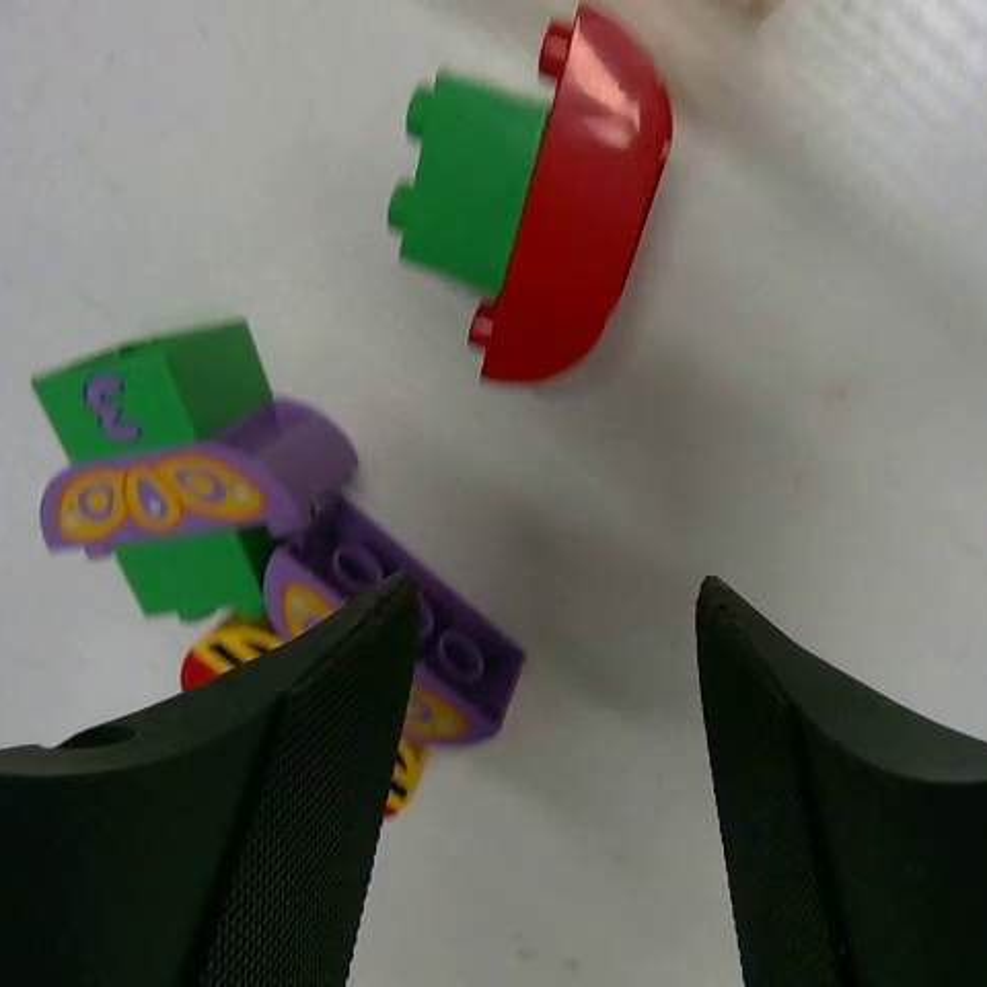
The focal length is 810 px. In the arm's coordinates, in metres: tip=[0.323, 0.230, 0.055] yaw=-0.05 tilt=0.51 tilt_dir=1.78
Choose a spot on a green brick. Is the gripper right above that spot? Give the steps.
Green brick: pixel (161, 391)
Going straight down, the gripper lands at: (589, 504)
Gap right in the image ~ -0.082 m
Gap up in the image ~ 0.031 m
Image right, in the arm's axes = (cos(yaw), sin(yaw)) = (cos(-0.05), sin(-0.05)) = (0.999, -0.050)
Image up, in the arm's axes = (-sin(yaw), cos(yaw)) = (0.050, 0.999)
Move = gap right * image right + gap up * image up = -0.082 * (0.999, -0.050) + 0.031 * (0.050, 0.999) = (-0.080, 0.035) m
New position = tip + move = (0.323, 0.230) + (-0.080, 0.035) = (0.243, 0.265) m
Distance to move = sqrt((-0.080)**2 + 0.035**2) = 0.087 m
Lined up (within 0.02 m)? 0.087 >= 0.02, so no
